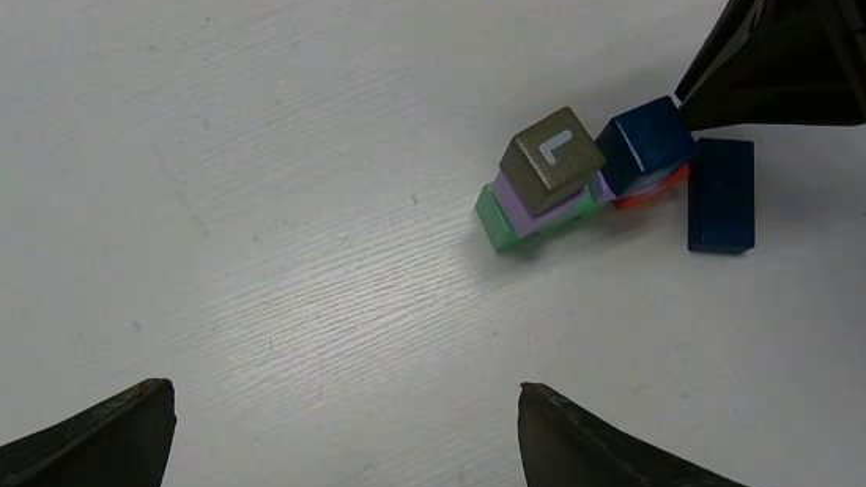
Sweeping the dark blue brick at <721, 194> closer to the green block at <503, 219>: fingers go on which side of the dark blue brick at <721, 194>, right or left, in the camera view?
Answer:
Right.
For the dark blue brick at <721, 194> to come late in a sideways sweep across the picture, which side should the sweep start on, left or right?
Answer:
Left.
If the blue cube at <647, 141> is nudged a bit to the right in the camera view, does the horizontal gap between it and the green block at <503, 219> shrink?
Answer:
No.
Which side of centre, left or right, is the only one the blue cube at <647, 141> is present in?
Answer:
Right.
